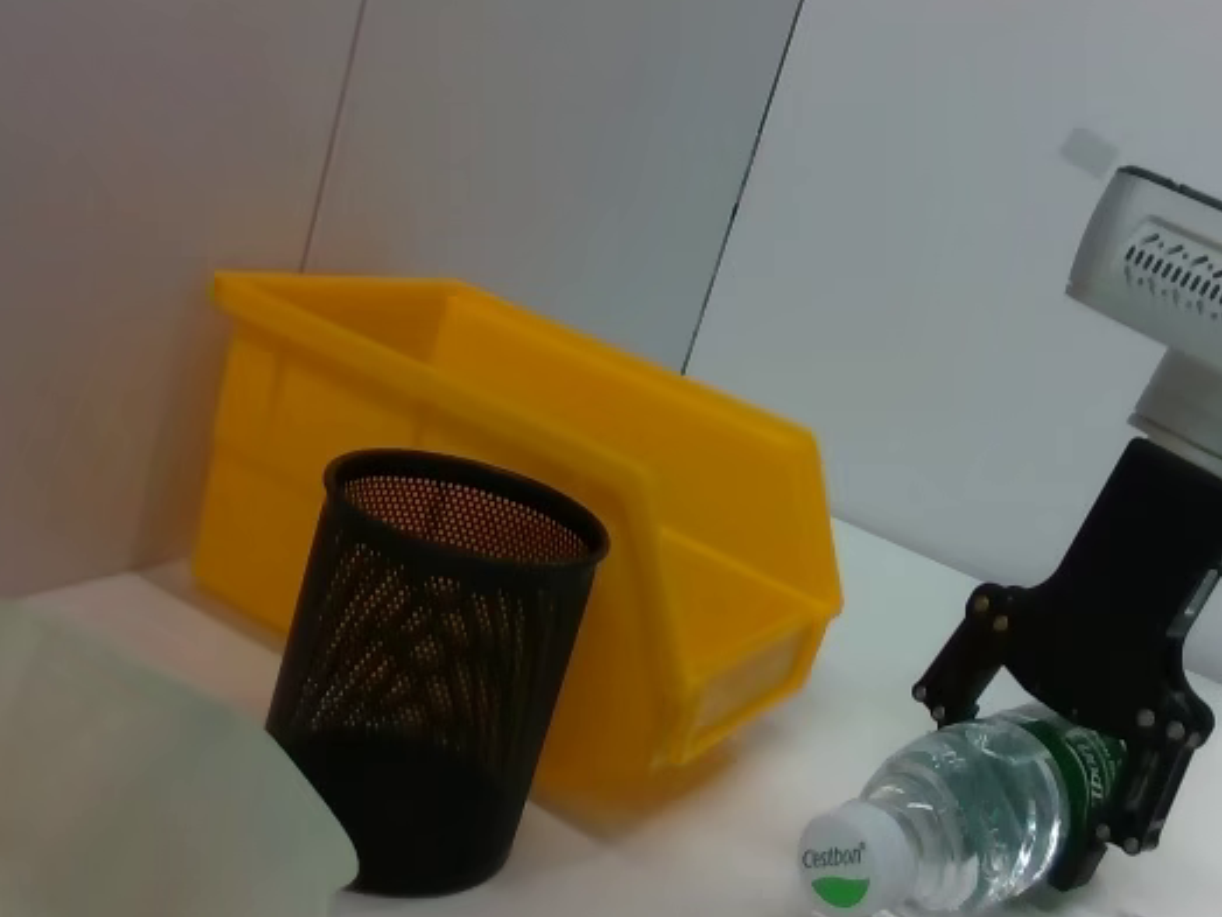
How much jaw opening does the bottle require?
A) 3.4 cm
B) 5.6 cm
B
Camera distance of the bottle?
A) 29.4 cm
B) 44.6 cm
B
